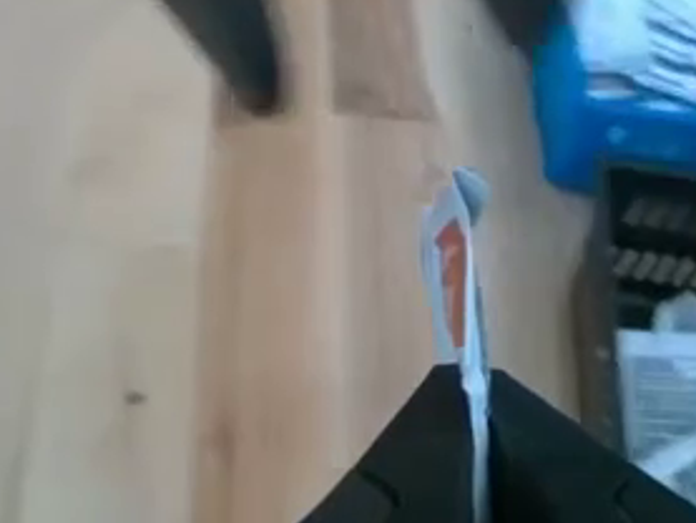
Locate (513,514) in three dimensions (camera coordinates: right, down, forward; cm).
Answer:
(1.6, 2.5, 7.9)

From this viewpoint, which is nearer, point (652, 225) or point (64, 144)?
point (652, 225)

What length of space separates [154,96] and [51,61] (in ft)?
0.123

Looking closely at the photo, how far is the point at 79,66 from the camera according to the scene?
28.9cm

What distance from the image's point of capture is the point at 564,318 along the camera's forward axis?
266 mm

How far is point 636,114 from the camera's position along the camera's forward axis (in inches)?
9.73

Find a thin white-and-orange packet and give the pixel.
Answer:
(453, 282)

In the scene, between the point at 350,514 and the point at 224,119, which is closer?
the point at 350,514

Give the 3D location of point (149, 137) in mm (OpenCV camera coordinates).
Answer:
(-66, -42, 278)

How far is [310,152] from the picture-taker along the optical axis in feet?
0.934

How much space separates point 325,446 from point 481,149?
0.127 meters

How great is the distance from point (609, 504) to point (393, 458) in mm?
20

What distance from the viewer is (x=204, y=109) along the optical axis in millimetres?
287

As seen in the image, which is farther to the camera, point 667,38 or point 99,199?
point 667,38

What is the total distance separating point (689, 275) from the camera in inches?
10.37

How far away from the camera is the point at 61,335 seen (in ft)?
0.781

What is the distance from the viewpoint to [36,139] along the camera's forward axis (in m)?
0.270

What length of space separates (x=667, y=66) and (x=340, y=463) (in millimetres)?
177
